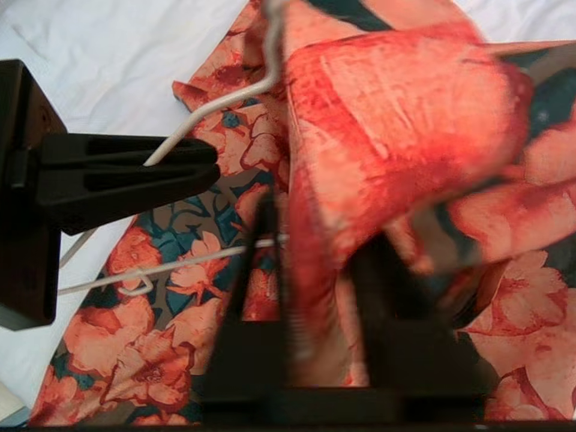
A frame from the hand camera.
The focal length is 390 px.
Question: Depth check: is the spot at column 63, row 203 in front of the spot at column 231, row 86 from the camera's point of view?
Answer: yes

Question: Find the distance between the spot at column 131, row 229 and the camera.
Answer: around 41.8 centimeters

Question: depth of the spot at column 8, row 359
Answer: around 40.5 centimeters

Question: How far is the spot at column 98, row 362 to the spot at column 21, row 377?
Answer: around 8.9 centimeters

Question: I need the depth offset of the spot at column 244, row 31 relative to the spot at column 98, row 362, please.
Answer: around 6.8 centimeters

Question: What distance separates the spot at column 244, row 31 from the spot at column 63, row 203?
Answer: around 37.3 centimeters

Question: How far is the spot at column 21, row 377 from me, looking through this camera?
Answer: around 39.9 centimeters

